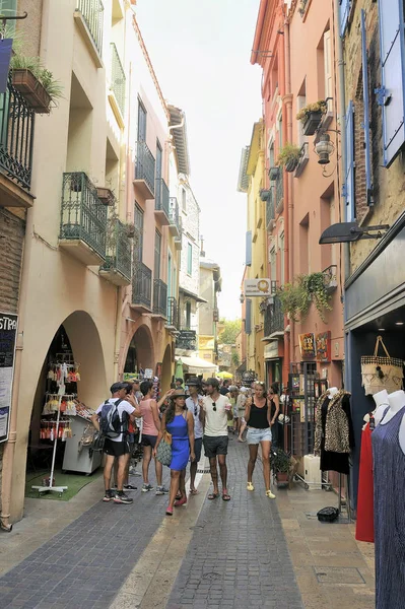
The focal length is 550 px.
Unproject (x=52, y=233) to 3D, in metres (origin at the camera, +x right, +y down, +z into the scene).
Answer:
(-2.24, -1.05, 8.22)

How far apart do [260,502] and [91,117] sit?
24.4 feet

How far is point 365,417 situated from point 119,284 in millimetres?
7943

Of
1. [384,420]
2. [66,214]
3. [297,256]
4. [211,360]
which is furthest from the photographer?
[211,360]

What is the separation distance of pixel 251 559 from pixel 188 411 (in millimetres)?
2670

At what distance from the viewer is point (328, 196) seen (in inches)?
426

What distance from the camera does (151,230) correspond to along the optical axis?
1703cm

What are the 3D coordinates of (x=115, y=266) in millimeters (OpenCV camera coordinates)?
(-1759, -767, 11125)

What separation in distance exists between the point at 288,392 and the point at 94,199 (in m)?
5.15

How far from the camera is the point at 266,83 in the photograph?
2111 centimetres

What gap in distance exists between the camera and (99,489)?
9000 millimetres

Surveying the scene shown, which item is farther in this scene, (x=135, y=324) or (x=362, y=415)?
(x=135, y=324)

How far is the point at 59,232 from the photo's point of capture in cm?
849

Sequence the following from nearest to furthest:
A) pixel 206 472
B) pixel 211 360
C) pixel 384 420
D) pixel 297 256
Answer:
pixel 384 420 < pixel 206 472 < pixel 297 256 < pixel 211 360

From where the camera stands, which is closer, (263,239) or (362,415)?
(362,415)

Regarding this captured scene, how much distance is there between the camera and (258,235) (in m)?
25.3

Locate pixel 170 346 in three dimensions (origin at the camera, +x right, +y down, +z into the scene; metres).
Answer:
(-1.32, 1.71, 22.47)

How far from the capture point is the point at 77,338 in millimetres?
11188

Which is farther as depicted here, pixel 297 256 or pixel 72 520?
pixel 297 256

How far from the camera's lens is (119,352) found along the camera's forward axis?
12.7 meters

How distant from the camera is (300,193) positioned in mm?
13250

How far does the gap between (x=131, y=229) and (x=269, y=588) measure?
8.68 meters

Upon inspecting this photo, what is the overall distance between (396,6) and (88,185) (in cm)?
571
